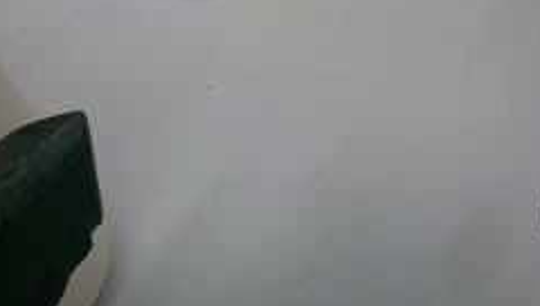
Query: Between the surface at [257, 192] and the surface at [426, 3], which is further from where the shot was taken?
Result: the surface at [426, 3]
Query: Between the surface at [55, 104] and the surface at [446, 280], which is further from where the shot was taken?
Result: the surface at [55, 104]
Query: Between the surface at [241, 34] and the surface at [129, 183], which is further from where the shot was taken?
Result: the surface at [241, 34]
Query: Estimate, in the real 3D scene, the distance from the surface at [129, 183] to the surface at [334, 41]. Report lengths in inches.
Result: 4.1 inches
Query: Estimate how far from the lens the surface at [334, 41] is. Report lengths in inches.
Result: 8.4 inches
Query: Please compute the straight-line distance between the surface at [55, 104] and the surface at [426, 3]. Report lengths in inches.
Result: 6.8 inches
